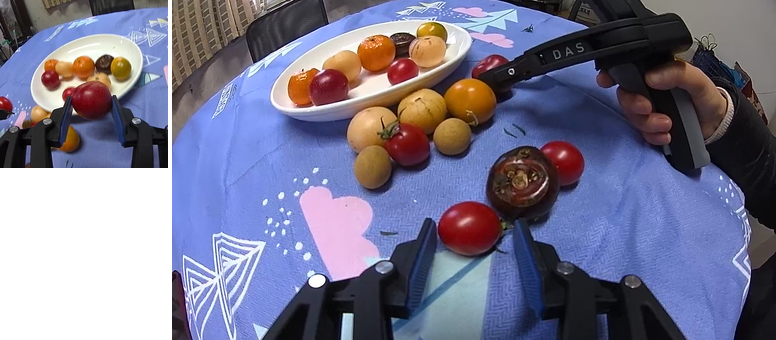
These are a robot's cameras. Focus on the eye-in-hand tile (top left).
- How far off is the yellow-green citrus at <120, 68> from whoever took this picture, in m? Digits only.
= 0.200
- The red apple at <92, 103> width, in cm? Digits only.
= 3.8
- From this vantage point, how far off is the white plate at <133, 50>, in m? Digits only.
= 0.250
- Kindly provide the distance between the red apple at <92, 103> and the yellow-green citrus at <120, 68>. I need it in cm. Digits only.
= 11.5
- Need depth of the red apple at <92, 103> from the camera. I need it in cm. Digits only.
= 10.2
